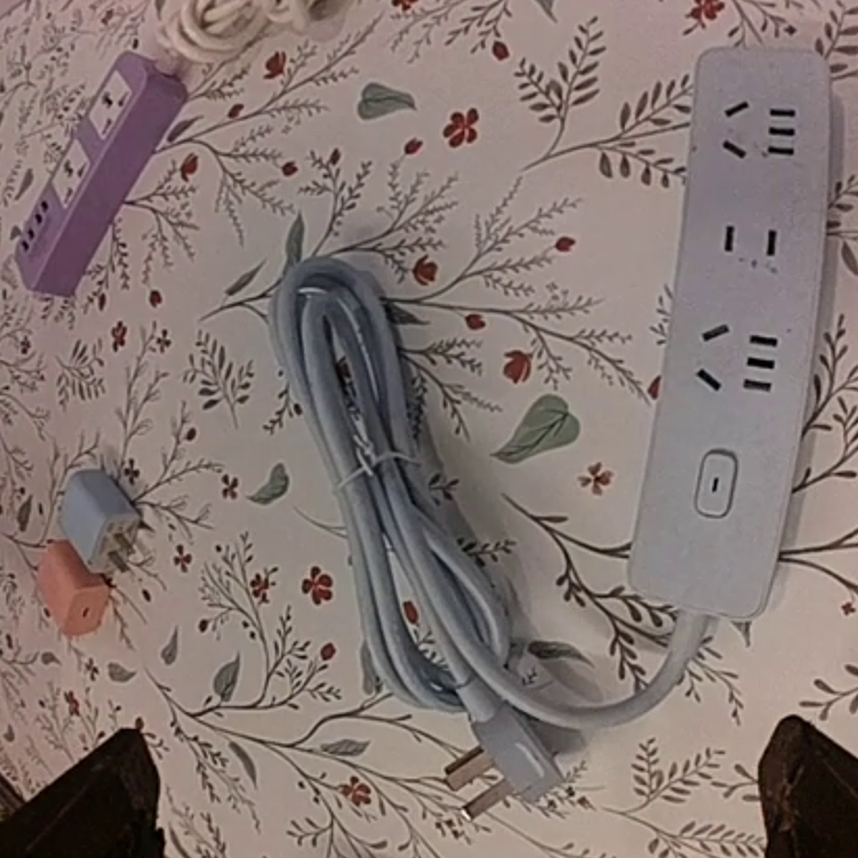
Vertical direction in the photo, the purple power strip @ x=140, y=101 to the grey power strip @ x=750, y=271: down.
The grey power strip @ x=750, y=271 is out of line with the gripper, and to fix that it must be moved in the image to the left.
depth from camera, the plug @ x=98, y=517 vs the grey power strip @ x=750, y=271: farther
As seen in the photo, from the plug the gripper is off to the right.
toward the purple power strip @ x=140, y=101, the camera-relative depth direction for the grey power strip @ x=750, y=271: farther
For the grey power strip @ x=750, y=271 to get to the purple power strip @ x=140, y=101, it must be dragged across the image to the left.
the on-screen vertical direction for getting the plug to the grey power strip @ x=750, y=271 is up
